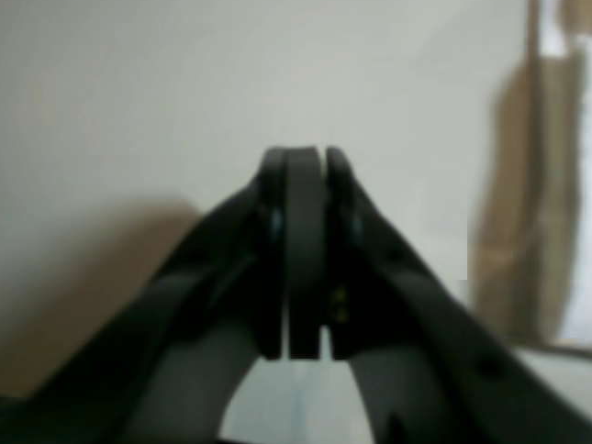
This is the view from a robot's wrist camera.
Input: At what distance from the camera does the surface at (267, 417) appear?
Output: approximately 15.6 centimeters
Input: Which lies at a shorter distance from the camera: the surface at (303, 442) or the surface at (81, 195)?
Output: the surface at (303, 442)
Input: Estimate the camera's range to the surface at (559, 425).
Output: approximately 5.7 centimeters
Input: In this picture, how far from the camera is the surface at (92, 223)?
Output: approximately 17.7 centimeters
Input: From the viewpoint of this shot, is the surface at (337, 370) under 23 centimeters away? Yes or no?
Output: yes
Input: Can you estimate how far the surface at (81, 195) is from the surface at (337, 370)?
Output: approximately 10.8 centimeters
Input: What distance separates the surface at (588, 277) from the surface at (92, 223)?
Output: approximately 15.6 centimeters
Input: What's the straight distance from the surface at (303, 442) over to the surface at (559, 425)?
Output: approximately 10.9 centimeters
